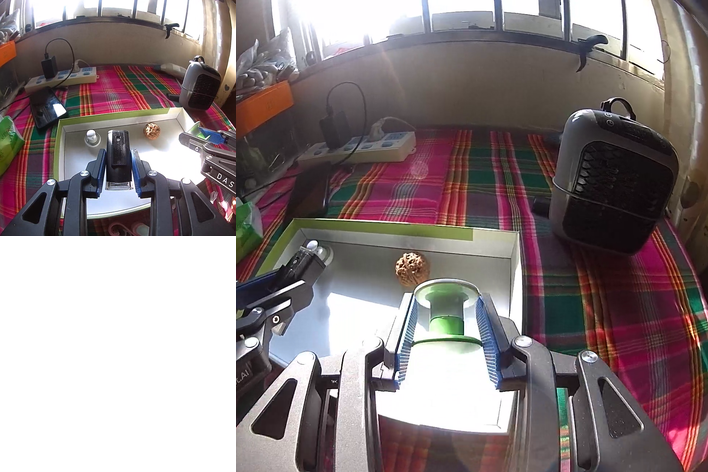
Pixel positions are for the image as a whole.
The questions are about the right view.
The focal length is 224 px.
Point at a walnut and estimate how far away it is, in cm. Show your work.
Pixel: (411, 267)
Edges: (398, 279), (425, 259)
Size in pixels = sqrt((425 - 398)**2 + (279 - 259)**2) = 34 px
Real size ~ 2.7 cm
Depth = focal length * real size / size in pixels = 224 * 2.7 / 34 = 17.8 cm
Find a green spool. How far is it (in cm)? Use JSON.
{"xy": [445, 312], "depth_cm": 10.0}
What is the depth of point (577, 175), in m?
0.146
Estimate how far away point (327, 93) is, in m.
0.388
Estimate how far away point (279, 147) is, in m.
0.410
